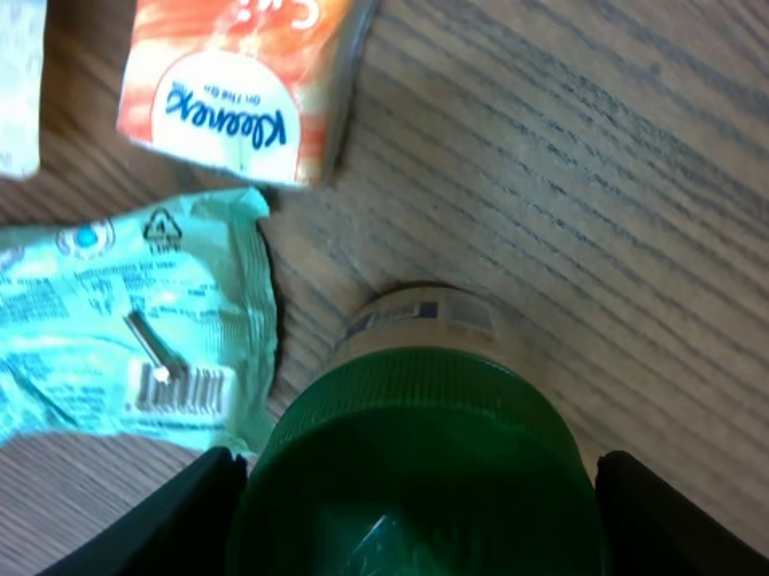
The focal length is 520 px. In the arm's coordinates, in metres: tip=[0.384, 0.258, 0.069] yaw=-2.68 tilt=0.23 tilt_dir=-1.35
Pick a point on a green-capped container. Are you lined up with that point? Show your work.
Green-capped container: at (417, 481)
Spot straight below the gripper: (432, 479)
Offset right in the image ≈ -0.003 m
Offset up in the image ≈ 0.008 m
Image right, in the arm's axes = (cos(yaw), sin(yaw)) = (cos(-2.68), sin(-2.68)) = (-0.895, -0.445)
Image up, in the arm's axes = (-sin(yaw), cos(yaw)) = (0.445, -0.895)
Move = offset right × image right + offset up × image up = -0.003 × (-0.895, -0.445) + 0.008 × (0.445, -0.895) = (0.006, -0.006) m
Goal = tip + move = (0.384, 0.258) + (0.006, -0.006) = (0.390, 0.252) m
Length of the move = √(0.006² + (-0.006)²) = 0.008 m
Lined up (within 0.02 m)? 0.008 < 0.02, so yes
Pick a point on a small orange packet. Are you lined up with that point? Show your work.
Small orange packet: at (238, 74)
Spot straight below the gripper: (432, 479)
Offset right in the image ≈ -0.044 m
Offset up in the image ≈ 0.078 m
Image right, in the arm's axes = (cos(yaw), sin(yaw)) = (cos(-2.68), sin(-2.68)) = (-0.895, -0.445)
Image up, in the arm's axes = (-sin(yaw), cos(yaw)) = (0.445, -0.895)
Move = offset right × image right + offset up × image up = -0.044 × (-0.895, -0.445) + 0.078 × (0.445, -0.895) = (0.074, -0.050) m
Goal = tip + move = (0.384, 0.258) + (0.074, -0.050) = (0.458, 0.208) m
Length of the move = √(0.074² + (-0.050)²) = 0.089 m
Lined up (within 0.02 m)? 0.089 ≥ 0.02, so no
